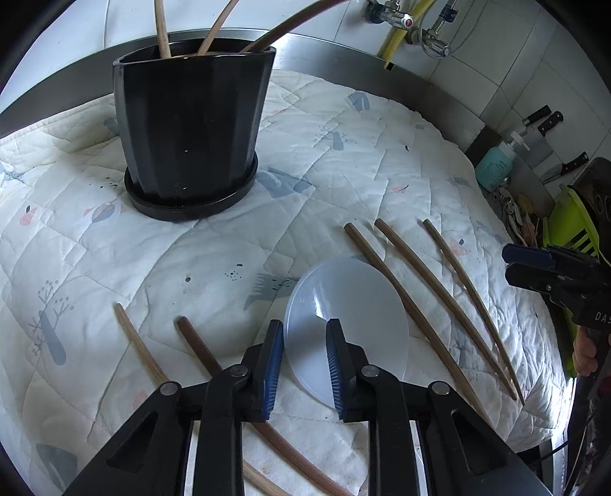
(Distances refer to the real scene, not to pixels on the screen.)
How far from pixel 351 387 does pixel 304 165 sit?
0.651ft

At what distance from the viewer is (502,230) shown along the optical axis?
302mm

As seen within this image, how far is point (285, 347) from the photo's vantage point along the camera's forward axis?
0.374 feet

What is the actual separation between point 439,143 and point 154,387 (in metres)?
0.53

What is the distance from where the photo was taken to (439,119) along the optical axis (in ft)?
1.39

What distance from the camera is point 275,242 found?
0.16 m

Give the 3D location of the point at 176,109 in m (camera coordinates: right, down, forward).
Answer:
(-0.063, -0.076, 0.083)

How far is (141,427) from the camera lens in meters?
0.04

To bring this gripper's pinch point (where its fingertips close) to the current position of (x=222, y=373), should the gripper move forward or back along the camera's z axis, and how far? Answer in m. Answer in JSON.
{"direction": "back", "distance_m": 0.058}

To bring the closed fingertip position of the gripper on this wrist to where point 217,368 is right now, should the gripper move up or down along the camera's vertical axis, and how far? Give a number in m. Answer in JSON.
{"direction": "down", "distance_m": 0.018}

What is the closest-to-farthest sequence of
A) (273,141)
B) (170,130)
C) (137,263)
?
(170,130), (137,263), (273,141)

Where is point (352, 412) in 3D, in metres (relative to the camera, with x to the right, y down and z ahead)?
(0.015, 0.047, 0.063)

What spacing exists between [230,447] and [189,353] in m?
0.08

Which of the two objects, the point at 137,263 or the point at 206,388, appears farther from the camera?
the point at 137,263

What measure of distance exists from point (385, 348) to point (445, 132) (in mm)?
560

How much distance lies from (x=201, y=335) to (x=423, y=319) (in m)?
0.15

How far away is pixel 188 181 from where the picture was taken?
0.13 meters

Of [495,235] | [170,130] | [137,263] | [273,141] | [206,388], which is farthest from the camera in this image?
[495,235]

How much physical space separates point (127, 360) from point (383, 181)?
27.5 cm

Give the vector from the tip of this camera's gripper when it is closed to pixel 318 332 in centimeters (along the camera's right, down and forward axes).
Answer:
(0.7, 0.2, -0.7)

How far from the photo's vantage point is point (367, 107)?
1.064 ft

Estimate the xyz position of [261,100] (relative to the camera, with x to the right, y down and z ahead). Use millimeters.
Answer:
(-28, -102, 118)

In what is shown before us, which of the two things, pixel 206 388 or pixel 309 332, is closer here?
pixel 206 388

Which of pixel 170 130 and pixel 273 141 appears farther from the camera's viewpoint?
pixel 273 141

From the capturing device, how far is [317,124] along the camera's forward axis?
0.27 m

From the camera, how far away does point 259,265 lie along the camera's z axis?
14.6 cm

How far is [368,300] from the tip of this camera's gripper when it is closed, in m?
0.04
